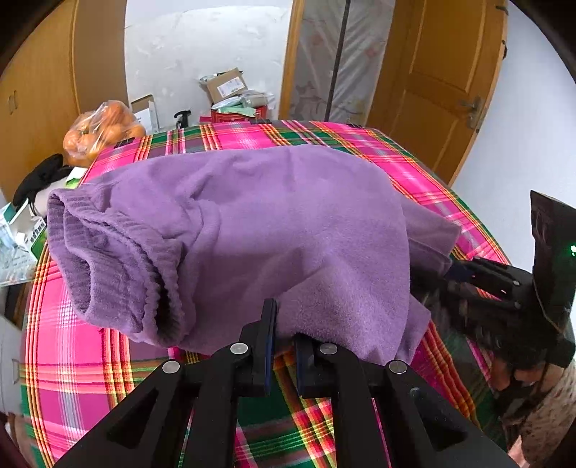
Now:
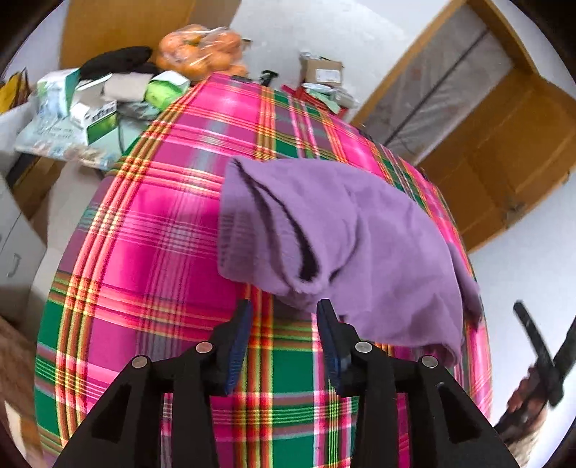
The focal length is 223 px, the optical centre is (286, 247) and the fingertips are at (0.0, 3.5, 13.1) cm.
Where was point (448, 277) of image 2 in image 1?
[348, 221]
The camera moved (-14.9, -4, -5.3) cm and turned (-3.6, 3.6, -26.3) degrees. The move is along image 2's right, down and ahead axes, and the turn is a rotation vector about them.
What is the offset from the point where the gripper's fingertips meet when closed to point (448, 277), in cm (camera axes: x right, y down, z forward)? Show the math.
Match in image 1: (348, 221)
Lens distortion: too large to triangulate
Depth ≈ 22.0 cm
Right of the camera ≈ 19.9 cm
Down from the camera ≈ 3.7 cm
From the fingertips = (right, down, depth) - fingertips = (19.9, 3.7, 22.0) - (0.0, 3.5, 13.1) = (19.9, 0.2, 8.9) cm
Would closing now pinch that exact spot? no
